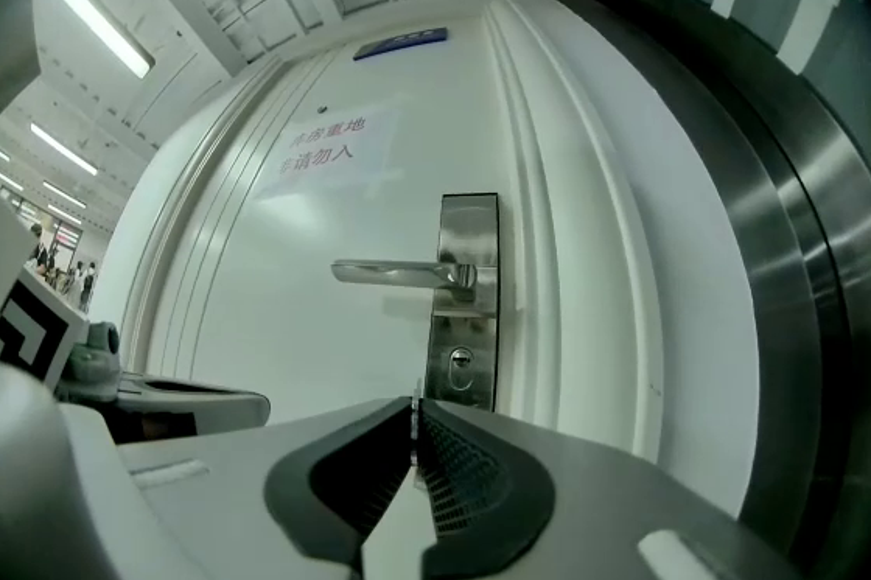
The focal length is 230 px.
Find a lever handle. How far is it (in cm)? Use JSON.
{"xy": [386, 274], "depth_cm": 19.7}
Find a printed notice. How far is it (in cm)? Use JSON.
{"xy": [333, 150], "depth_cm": 38.0}
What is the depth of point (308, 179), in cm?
37.0
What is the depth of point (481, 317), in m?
0.22
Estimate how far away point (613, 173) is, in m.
0.18
